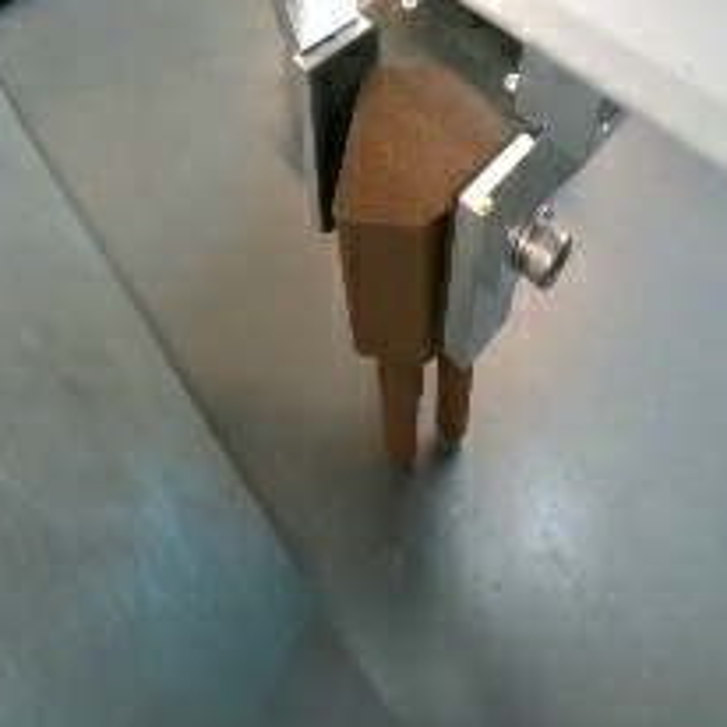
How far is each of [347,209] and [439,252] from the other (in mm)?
21

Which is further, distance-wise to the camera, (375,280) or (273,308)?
(273,308)

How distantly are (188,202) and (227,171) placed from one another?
0.075 feet

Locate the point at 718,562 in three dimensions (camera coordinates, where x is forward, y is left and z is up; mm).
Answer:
(184, -122, -51)

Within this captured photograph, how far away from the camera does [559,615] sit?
0.593 feet

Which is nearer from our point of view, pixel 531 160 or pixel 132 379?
pixel 531 160

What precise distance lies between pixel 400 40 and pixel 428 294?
0.695ft

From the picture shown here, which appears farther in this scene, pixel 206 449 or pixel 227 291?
pixel 227 291

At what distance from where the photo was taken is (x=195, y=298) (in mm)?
246

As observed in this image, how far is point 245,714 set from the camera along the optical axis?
0.138 m

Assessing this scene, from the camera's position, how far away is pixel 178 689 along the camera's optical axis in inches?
5.26

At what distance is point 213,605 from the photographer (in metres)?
0.154

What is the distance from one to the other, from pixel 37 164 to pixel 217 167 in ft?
0.274

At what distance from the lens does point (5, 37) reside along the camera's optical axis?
0.337m

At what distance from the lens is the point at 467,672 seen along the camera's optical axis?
176mm

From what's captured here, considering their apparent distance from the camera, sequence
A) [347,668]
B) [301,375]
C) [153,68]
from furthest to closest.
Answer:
1. [153,68]
2. [301,375]
3. [347,668]

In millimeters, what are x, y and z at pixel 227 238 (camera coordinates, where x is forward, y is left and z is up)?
(259, 63, 44)

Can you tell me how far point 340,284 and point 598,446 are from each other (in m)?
0.117

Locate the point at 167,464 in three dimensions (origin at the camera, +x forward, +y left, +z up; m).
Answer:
(0.181, 0.064, -0.025)

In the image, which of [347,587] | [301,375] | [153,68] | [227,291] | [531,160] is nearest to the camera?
[531,160]

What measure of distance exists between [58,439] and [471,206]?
13.1cm

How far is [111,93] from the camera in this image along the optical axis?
0.309m

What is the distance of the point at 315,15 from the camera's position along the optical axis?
12.6cm
